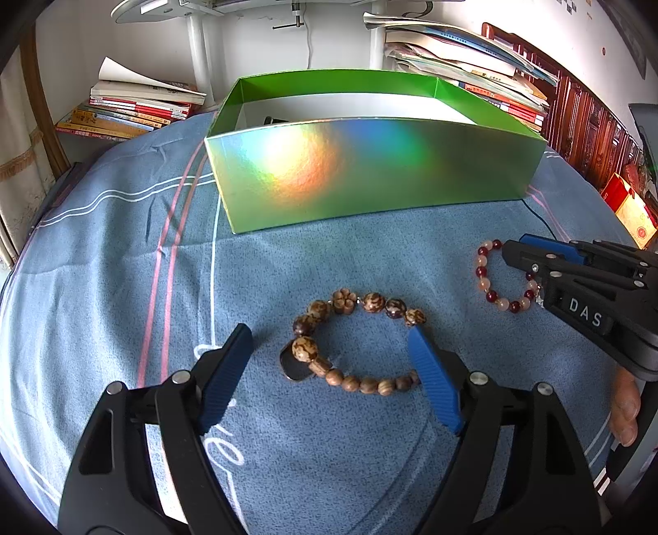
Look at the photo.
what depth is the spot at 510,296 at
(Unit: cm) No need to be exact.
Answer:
Around 13 cm.
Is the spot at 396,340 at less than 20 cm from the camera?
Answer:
Yep.
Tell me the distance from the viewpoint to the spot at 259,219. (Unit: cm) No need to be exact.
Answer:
Around 16 cm.
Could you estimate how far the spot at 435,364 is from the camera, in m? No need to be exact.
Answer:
Around 0.08 m.
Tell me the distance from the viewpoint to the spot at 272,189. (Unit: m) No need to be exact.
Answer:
Around 0.14 m.
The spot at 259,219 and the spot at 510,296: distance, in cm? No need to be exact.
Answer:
Around 17 cm.
